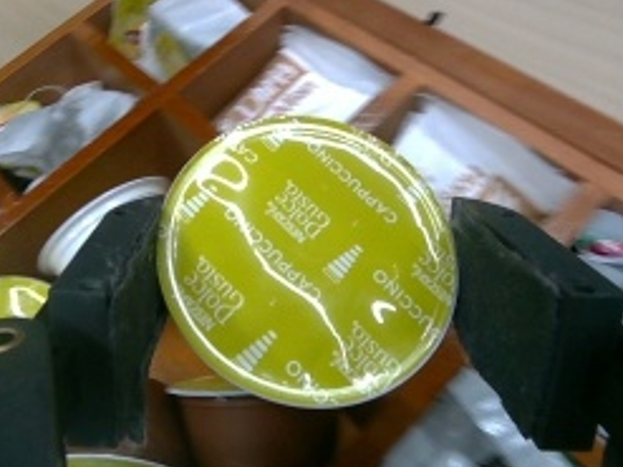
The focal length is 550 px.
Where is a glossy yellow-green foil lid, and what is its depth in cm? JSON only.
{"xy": [308, 258], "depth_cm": 8.4}
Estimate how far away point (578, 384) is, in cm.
6.8
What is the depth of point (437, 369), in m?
0.132
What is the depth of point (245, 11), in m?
0.223
